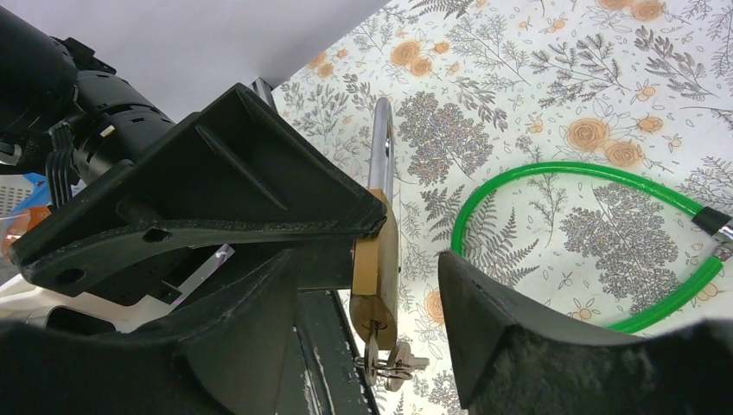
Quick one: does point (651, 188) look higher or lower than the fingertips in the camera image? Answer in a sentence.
In the camera image, point (651, 188) appears higher than the fingertips.
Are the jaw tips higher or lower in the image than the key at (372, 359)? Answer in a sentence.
In the image, the jaw tips appear higher than the key at (372, 359).
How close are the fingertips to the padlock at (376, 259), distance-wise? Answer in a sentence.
The padlock at (376, 259) lies roughly 22 millimetres from the fingertips.
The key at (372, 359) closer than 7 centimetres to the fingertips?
Yes
